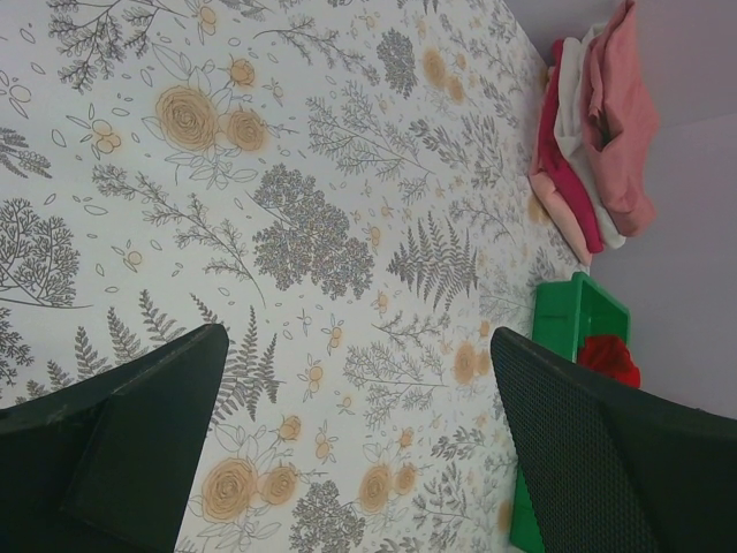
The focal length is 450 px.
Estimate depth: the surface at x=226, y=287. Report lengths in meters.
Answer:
0.294 m
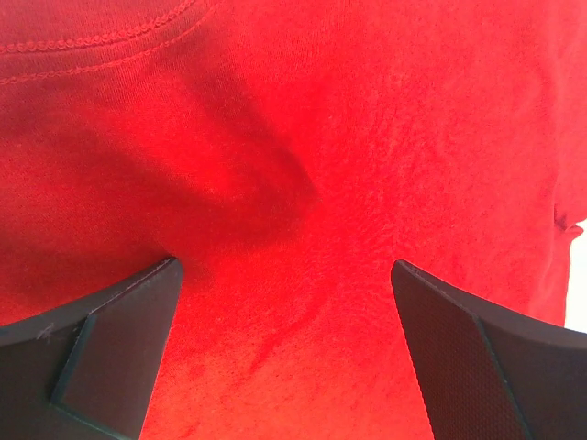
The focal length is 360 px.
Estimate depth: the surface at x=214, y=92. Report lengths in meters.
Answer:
0.127 m
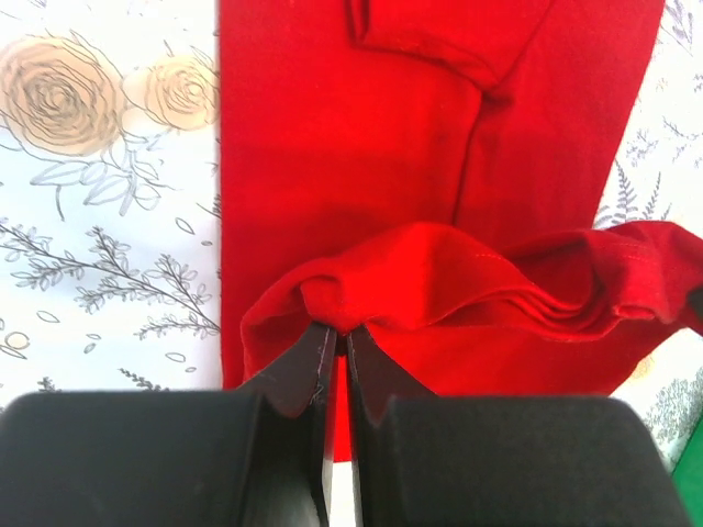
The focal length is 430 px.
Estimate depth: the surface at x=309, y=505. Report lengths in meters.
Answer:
0.066 m
